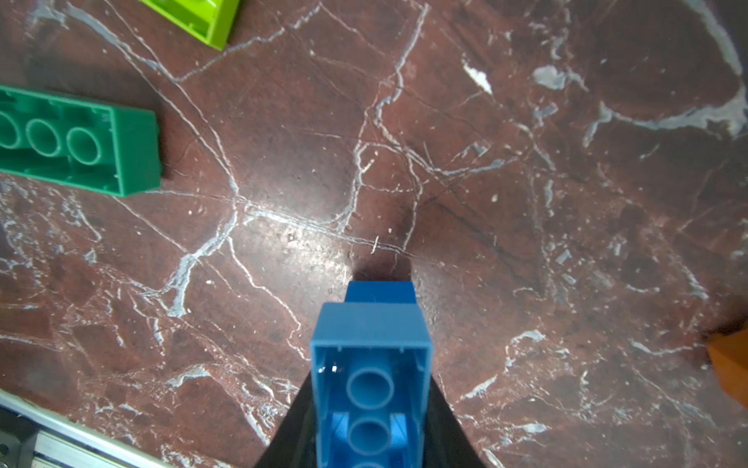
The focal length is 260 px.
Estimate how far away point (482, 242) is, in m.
0.13
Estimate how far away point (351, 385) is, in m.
0.07
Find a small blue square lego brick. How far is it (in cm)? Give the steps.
Position in the image: (383, 327)
Endpoints: (311, 374), (429, 374)
Apparent size = 429 - 311 = 118 px
Actual size ≈ 3.2 cm
Depth = focal length * actual size / apparent size = 260 * 3.2 / 118 = 7.1 cm
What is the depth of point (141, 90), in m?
0.12
